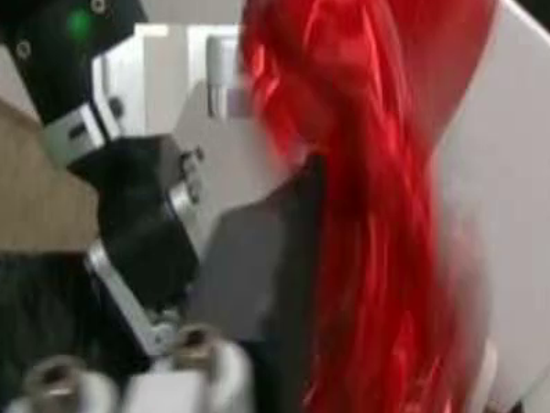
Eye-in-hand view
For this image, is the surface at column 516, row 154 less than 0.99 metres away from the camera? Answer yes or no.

yes

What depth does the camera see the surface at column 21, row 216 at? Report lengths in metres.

0.737 metres

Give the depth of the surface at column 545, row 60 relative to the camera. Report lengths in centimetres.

62.5 centimetres

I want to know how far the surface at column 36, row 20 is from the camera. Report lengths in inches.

11.3 inches

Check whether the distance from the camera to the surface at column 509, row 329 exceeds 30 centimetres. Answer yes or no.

yes

